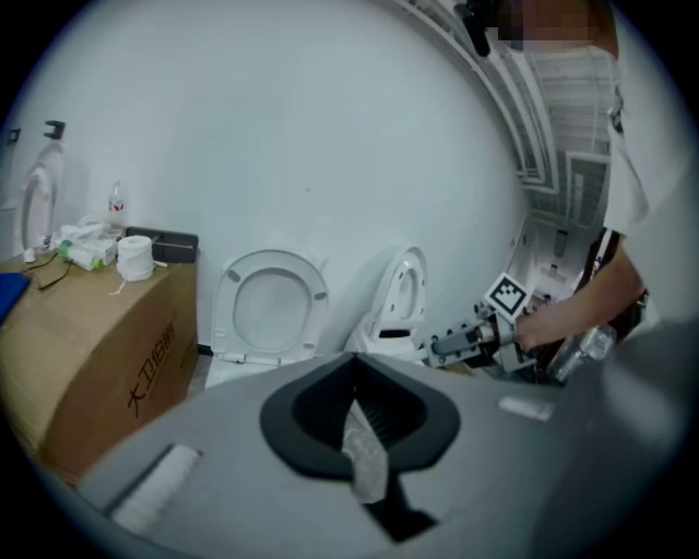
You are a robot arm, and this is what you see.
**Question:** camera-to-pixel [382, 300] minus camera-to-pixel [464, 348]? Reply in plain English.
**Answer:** Compared with pixel [464, 348], pixel [382, 300] is farther from the lens by 604 millimeters.

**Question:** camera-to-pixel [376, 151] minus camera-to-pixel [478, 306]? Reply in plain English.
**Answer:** Compared with pixel [478, 306], pixel [376, 151] is farther from the lens by 455 millimeters.

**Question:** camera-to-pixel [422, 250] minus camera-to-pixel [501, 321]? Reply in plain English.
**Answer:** Compared with pixel [501, 321], pixel [422, 250] is farther from the lens by 880 millimeters.

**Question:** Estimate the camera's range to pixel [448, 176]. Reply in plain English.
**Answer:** From the lens, pixel [448, 176] is about 961 millimeters away.

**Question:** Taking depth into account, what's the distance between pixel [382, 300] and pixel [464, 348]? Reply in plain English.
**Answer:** As the crow flies, pixel [382, 300] to pixel [464, 348] is 605 millimeters.

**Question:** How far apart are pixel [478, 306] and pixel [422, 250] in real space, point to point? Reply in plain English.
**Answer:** As the crow flies, pixel [478, 306] to pixel [422, 250] is 878 millimeters.

